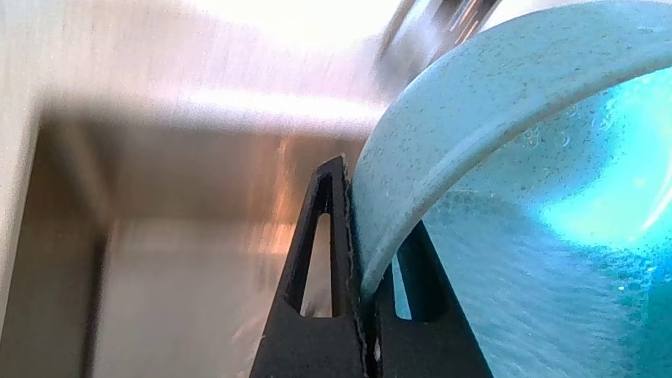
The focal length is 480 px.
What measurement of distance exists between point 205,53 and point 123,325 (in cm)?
26.7

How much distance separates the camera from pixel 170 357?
1.431 ft

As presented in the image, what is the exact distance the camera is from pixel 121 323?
43.3 centimetres

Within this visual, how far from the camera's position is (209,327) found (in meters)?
0.460

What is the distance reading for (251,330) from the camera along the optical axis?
472 mm

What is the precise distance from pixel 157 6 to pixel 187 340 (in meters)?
0.301

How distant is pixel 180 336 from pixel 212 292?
0.171ft

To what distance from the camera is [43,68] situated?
0.975 feet

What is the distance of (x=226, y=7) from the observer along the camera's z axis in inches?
14.36

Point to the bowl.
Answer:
(565, 218)

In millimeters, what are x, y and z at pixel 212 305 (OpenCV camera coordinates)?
(-125, 118, 471)

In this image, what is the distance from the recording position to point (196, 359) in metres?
0.443

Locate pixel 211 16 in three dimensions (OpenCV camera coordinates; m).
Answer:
(-0.095, -0.132, 0.358)

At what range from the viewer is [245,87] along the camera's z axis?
0.344 metres

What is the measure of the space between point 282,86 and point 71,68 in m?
0.144
